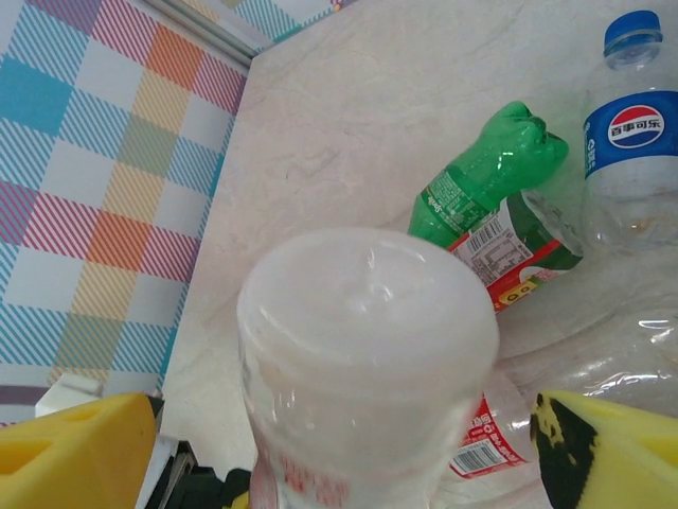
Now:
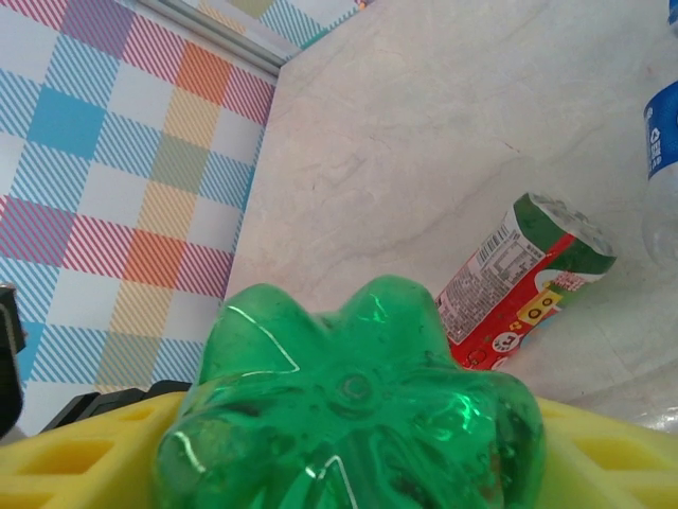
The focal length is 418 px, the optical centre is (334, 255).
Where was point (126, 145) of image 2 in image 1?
[93, 125]
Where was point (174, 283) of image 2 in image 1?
[139, 266]
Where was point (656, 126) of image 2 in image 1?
[592, 137]
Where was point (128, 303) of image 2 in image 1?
[91, 285]
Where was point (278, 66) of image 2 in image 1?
[249, 57]
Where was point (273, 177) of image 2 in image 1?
[244, 165]
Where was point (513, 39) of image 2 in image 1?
[478, 54]
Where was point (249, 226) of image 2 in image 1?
[218, 212]
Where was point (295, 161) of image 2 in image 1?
[267, 151]
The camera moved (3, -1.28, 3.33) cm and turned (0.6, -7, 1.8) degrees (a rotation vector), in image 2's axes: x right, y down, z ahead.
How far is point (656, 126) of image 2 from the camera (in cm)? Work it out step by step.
Same point in image 1: (592, 137)
Lens distortion: small
Corrected for the turn = (592, 137) rotated by (-0.6, 7, -1.8) degrees = (663, 122)
Disparity in x = 663 − 656 = 7 px, too small to triangulate
Estimated depth ≈ 20.4 cm
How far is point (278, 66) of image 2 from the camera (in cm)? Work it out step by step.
Same point in image 1: (249, 57)
Lens distortion: small
Corrected for the turn = (249, 57) rotated by (-0.6, 7, -1.8) degrees = (295, 68)
Disparity in x = 295 − 278 = 17 px
Pixels from centre = 295 − 334 = -39 px
Depth = (focal length × move right − pixels from centre × move ahead) ÷ disparity = (418 × 3 − (-39) × 3.33) ÷ 17 = (1254 − (-129.87)) ÷ 17 = 1383.87 ÷ 17 = 81.4 cm
